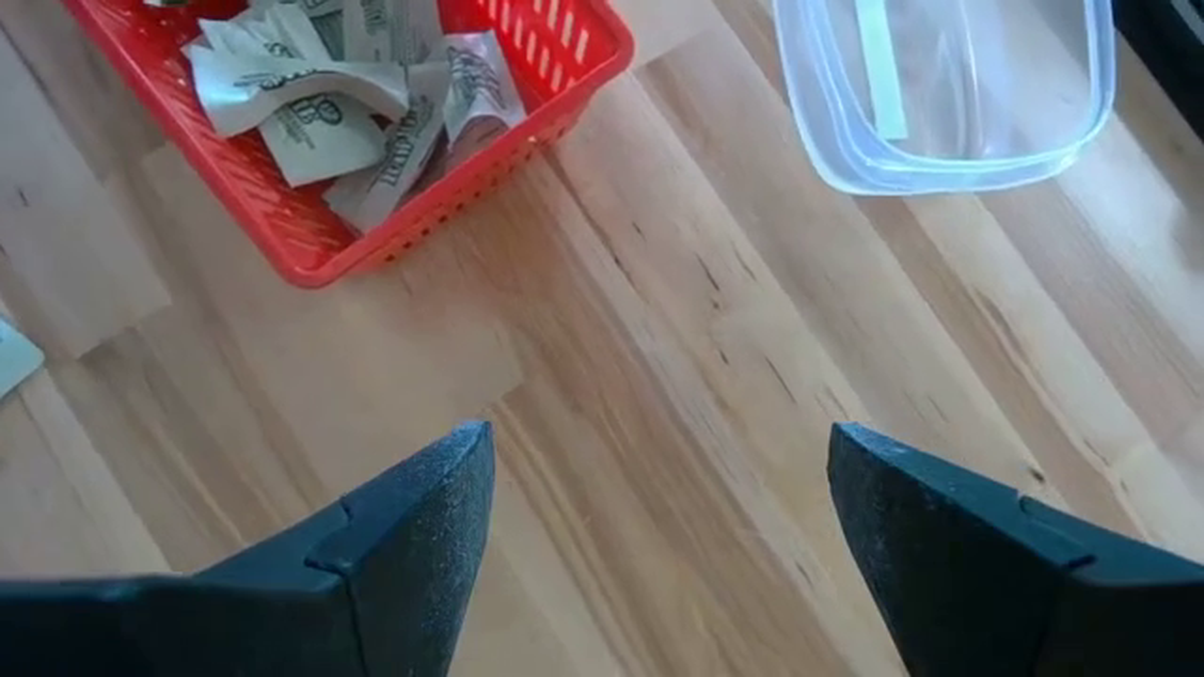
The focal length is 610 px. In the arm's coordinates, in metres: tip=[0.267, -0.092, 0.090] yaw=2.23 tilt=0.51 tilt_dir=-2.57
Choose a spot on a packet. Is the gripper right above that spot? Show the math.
Packet: at (365, 194)
Going straight down, the gripper lands at: (624, 439)
Gap right in the picture ≈ -0.088 m
Gap up in the picture ≈ 0.081 m
Picture right, in the arm's axes = (cos(yaw), sin(yaw)) = (cos(2.23), sin(2.23)) = (-0.612, 0.790)
Picture up, in the arm's axes = (-sin(yaw), cos(yaw)) = (-0.790, -0.612)
Move = gap right · picture right + gap up · picture up = -0.088 · (-0.612, 0.790) + 0.081 · (-0.790, -0.612) = (-0.010, -0.119) m
New position = tip + move = (0.267, -0.092) + (-0.010, -0.119) = (0.257, -0.211) m
Distance to move = √((-0.010)² + (-0.119)²) = 0.119 m
Lined up (within 0.02 m)? 0.119 ≥ 0.02, so no
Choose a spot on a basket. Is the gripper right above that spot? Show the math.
Basket: at (567, 36)
Going straight down, the gripper lands at: (624, 439)
Gap right in the picture ≈ -0.021 m
Gap up in the picture ≈ 0.124 m
Picture right, in the arm's axes = (cos(yaw), sin(yaw)) = (cos(2.23), sin(2.23)) = (-0.612, 0.790)
Picture up, in the arm's axes = (-sin(yaw), cos(yaw)) = (-0.790, -0.612)
Move = gap right · picture right + gap up · picture up = -0.021 · (-0.612, 0.790) + 0.124 · (-0.790, -0.612) = (-0.085, -0.092) m
New position = tip + move = (0.267, -0.092) + (-0.085, -0.092) = (0.182, -0.184) m
Distance to move = √((-0.085)² + (-0.092)²) = 0.125 m
Lined up (within 0.02 m)? 0.125 ≥ 0.02, so no
